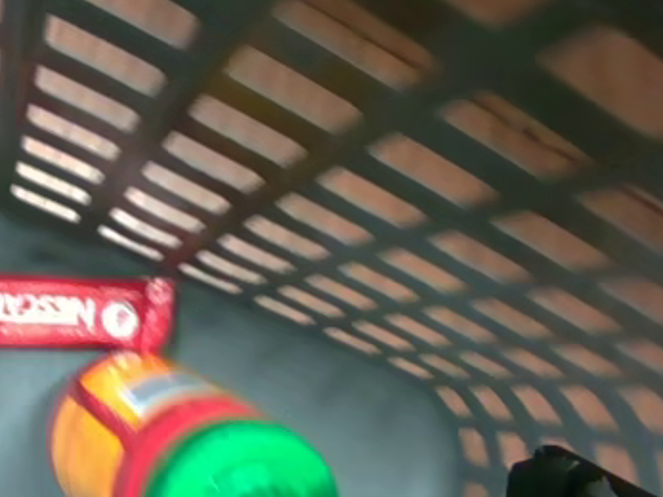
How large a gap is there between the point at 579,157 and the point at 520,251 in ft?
0.148

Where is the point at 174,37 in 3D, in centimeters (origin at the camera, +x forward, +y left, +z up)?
(11.8, 3.1, 4.1)

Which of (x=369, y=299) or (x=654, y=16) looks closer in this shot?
(x=654, y=16)

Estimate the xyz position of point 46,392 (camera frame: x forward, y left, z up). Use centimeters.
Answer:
(23.8, 11.6, -5.9)

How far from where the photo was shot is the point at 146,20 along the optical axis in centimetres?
11.5

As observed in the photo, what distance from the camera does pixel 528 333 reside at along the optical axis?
0.704ft

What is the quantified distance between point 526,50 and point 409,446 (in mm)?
250

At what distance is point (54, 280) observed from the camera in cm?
23.8

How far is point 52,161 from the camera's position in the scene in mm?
187

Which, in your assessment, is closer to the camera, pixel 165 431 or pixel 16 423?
pixel 165 431

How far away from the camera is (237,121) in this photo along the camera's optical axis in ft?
0.459

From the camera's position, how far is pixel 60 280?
9.42 inches

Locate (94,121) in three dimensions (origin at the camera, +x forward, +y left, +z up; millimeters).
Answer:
(157, 63, 34)

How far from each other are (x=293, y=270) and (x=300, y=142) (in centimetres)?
8.5

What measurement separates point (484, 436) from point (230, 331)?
0.128m

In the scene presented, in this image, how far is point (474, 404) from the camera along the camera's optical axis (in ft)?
0.970

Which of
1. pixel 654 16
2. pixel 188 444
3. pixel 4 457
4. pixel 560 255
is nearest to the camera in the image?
pixel 654 16

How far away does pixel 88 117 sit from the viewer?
156mm

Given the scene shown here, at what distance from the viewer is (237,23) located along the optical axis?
110mm

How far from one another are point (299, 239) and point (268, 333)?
0.101 m

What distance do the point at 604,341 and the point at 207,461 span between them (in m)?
0.137

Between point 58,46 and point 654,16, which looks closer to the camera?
point 654,16

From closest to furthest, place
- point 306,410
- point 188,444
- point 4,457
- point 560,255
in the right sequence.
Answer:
point 188,444
point 560,255
point 4,457
point 306,410
